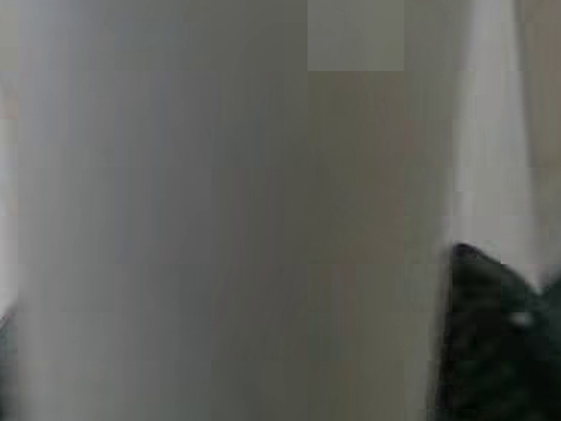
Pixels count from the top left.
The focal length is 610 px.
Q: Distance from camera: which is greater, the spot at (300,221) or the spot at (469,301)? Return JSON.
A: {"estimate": "spot at (469,301)"}
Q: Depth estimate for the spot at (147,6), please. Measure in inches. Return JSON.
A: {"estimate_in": 1.7}
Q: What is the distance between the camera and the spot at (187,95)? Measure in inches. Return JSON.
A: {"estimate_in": 1.7}
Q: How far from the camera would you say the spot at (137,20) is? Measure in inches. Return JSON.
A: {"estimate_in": 1.7}
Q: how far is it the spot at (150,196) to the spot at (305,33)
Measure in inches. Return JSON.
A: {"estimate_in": 0.7}
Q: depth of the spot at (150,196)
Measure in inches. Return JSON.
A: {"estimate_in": 1.8}
